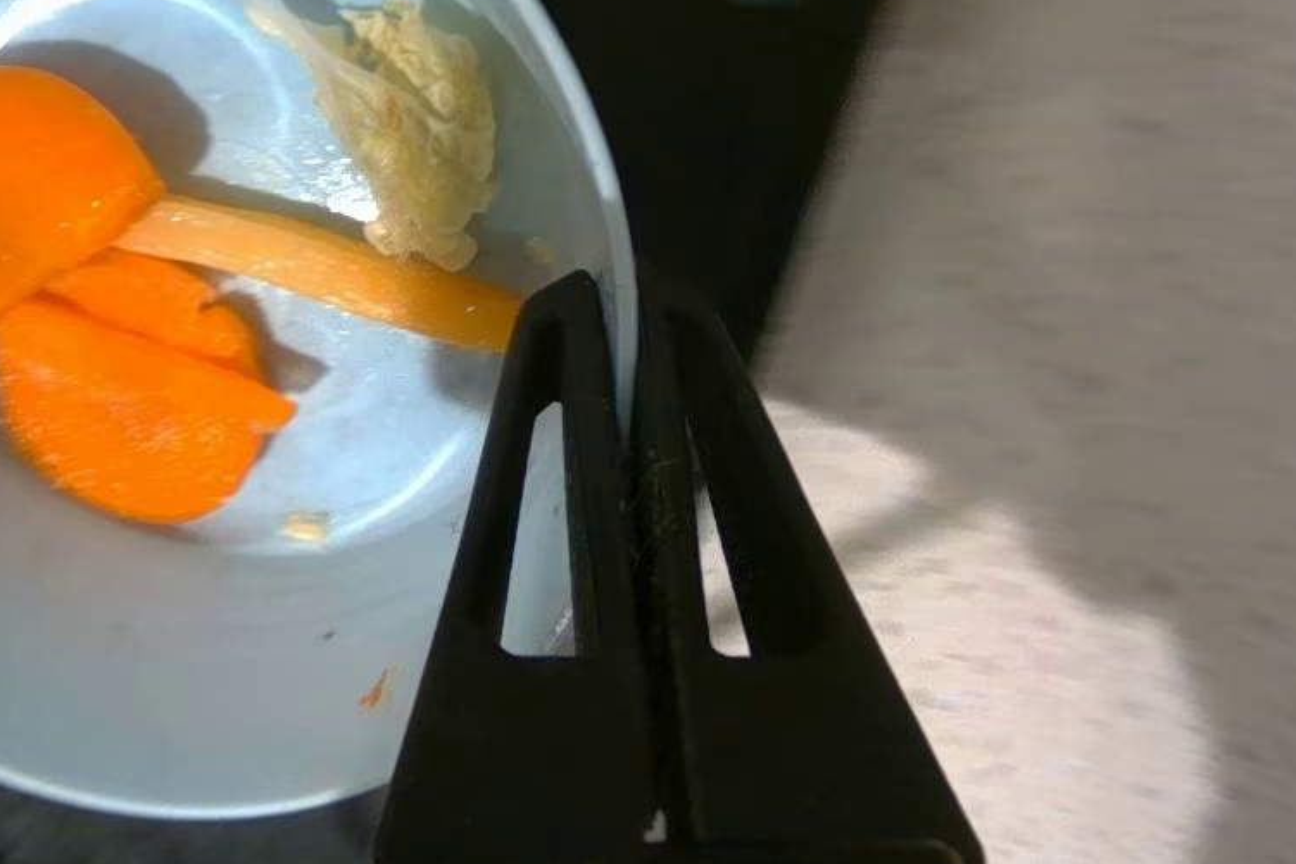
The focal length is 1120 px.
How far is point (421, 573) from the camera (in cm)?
16.5
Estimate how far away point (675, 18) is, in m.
0.15
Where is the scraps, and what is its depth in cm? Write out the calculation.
Location: (107, 294)
Opposite edges: (73, 270), (247, 331)
Size in the image = √((247 - 73)² + (331 - 270)²) = 184 px
Real size ≈ 2.6 cm
Distance = focal length · real size / size in the image = 1120 · 2.6 / 184 = 15.8 cm
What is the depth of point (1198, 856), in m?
0.19
